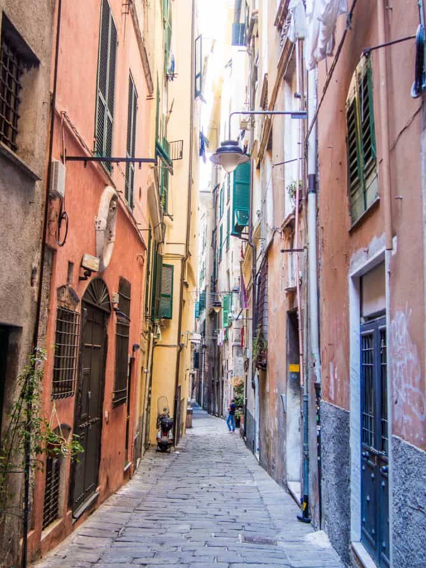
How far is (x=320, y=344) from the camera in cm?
791

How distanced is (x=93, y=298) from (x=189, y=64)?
56.7ft

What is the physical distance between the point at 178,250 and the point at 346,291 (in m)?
15.9

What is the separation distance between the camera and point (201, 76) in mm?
28848

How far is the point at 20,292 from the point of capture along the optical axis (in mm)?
5126

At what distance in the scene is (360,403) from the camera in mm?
6010

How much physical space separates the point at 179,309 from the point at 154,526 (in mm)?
13137

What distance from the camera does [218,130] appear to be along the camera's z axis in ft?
127

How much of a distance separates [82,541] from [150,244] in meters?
10.0

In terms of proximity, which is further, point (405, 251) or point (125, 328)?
point (125, 328)

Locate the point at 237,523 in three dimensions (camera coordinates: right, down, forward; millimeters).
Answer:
(309, 2978, 8021)

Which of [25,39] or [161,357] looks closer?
[25,39]

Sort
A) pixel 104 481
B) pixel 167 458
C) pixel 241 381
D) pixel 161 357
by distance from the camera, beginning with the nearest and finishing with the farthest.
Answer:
1. pixel 104 481
2. pixel 167 458
3. pixel 161 357
4. pixel 241 381

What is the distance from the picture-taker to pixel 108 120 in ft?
28.8

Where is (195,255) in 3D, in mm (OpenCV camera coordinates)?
(-876, -1465, 32318)

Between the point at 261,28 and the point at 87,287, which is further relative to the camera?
the point at 261,28

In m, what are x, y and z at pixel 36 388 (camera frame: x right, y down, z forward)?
(-1.40, 0.83, 5.09)

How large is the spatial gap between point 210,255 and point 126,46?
121 ft

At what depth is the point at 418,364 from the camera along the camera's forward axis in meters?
3.85

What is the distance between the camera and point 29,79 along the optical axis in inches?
211

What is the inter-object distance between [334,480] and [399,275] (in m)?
3.21

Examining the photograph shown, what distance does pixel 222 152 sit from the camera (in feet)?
28.3

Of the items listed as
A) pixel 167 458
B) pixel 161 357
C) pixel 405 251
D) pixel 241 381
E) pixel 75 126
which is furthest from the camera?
pixel 241 381
